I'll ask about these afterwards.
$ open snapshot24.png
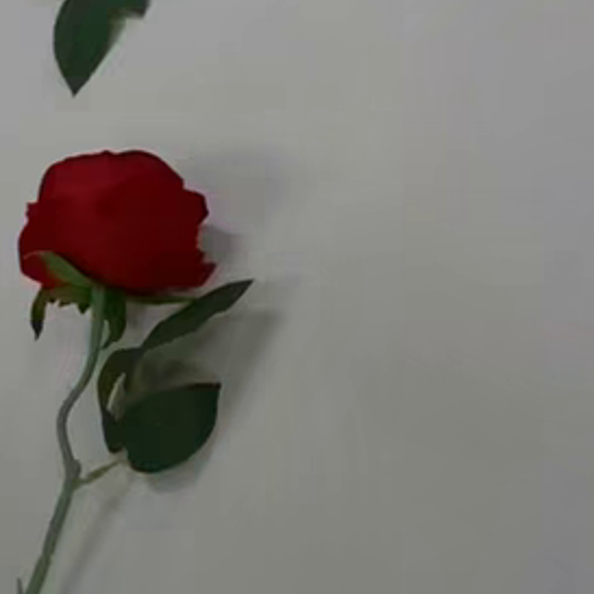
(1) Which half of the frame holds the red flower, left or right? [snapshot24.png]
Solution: left
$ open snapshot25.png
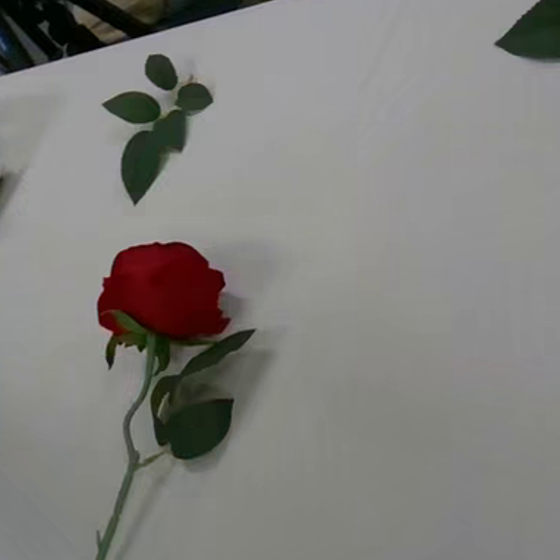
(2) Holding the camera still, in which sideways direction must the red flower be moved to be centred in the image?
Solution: right
